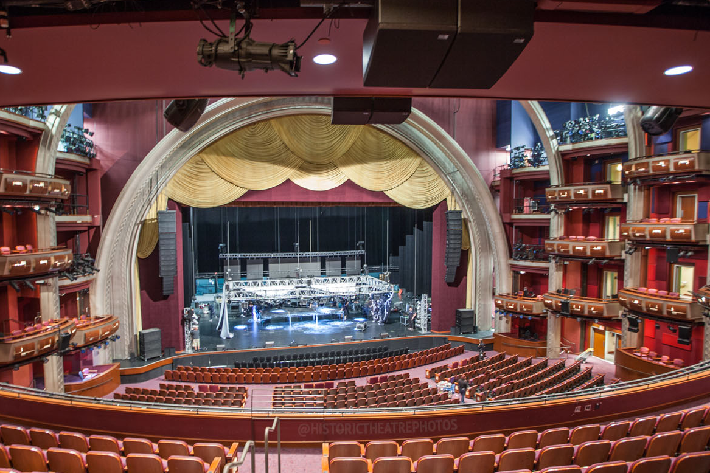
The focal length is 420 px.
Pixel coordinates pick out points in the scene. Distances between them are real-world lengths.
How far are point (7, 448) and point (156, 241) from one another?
1457 centimetres

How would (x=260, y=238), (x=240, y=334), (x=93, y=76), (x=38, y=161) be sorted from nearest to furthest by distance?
1. (x=93, y=76)
2. (x=38, y=161)
3. (x=240, y=334)
4. (x=260, y=238)

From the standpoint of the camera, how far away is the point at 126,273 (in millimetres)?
16294

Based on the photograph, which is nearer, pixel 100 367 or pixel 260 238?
pixel 100 367

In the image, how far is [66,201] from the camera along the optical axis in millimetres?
14876

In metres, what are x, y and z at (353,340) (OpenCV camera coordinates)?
(-0.11, 4.79, 19.34)

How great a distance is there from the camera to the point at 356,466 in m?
4.23

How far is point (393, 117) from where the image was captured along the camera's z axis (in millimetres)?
4655

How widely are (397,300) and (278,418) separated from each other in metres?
19.8

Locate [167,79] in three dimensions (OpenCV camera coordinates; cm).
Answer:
(-173, -144, 384)

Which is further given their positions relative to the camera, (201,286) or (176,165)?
(201,286)

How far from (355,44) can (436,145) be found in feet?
55.4

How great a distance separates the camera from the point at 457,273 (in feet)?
70.9

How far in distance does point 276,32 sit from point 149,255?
55.0ft

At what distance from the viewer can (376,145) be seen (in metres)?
19.7

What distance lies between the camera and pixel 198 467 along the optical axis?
4.14m

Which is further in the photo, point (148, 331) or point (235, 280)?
point (235, 280)

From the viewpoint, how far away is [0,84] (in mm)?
3718

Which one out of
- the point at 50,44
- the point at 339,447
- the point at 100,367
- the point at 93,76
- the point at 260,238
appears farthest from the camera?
the point at 260,238

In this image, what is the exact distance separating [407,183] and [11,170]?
1533 cm

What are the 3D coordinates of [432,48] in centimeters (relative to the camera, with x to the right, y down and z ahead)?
(46, -115, 268)

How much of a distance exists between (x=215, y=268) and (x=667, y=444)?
73.1 feet

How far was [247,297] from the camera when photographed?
20.2 meters
